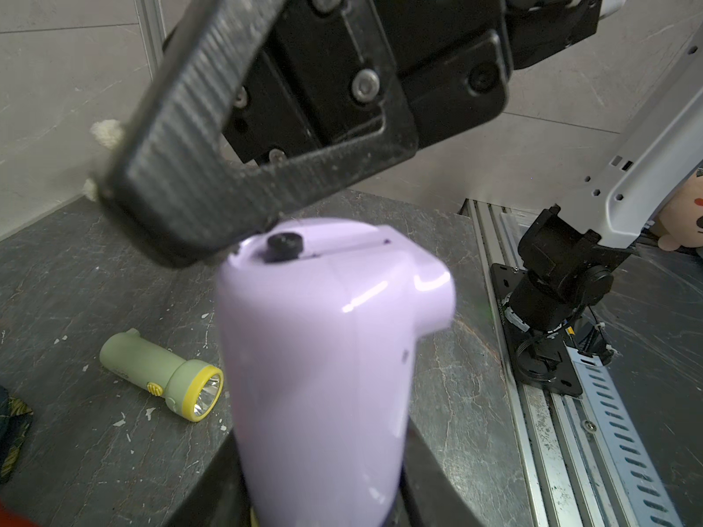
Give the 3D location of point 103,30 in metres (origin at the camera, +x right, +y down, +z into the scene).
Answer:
(-0.459, -0.403, 0.484)

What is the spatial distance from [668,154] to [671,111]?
0.033 metres

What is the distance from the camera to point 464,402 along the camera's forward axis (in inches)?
13.53

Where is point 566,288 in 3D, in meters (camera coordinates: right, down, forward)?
(0.237, 0.025, 0.356)

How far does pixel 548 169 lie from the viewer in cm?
64.8

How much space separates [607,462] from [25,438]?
544 mm

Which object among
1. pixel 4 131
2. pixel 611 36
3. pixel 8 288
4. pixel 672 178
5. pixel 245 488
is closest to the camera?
pixel 245 488

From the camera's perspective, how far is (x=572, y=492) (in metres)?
0.301

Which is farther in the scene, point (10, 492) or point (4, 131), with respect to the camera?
point (4, 131)

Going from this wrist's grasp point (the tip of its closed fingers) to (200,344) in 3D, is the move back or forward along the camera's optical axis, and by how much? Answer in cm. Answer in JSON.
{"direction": "forward", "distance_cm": 23.3}

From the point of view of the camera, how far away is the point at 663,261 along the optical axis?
0.620 metres

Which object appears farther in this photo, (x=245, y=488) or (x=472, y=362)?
(x=472, y=362)

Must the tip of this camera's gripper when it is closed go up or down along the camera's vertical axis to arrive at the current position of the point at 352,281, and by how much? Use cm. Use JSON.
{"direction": "up", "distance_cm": 4.4}

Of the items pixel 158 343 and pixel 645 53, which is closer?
pixel 158 343

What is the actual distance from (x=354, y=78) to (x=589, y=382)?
0.458 meters

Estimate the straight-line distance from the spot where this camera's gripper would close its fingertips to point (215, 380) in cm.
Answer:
23.9

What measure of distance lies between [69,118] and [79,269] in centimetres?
28.8

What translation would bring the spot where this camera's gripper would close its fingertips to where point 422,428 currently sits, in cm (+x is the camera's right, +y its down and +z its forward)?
(7.9, 10.9, 21.7)

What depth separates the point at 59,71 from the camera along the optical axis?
1.410 ft

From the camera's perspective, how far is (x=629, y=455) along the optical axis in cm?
33.4

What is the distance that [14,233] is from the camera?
0.395m

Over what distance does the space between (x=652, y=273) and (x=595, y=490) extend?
1.482 feet

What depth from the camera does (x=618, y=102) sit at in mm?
562

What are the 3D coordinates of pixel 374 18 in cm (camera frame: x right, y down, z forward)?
(0.5, -5.9, 7.4)

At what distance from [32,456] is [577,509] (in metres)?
0.475

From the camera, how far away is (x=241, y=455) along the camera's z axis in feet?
0.210

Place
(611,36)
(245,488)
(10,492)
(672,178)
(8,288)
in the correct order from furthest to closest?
(611,36) > (8,288) > (672,178) > (10,492) > (245,488)
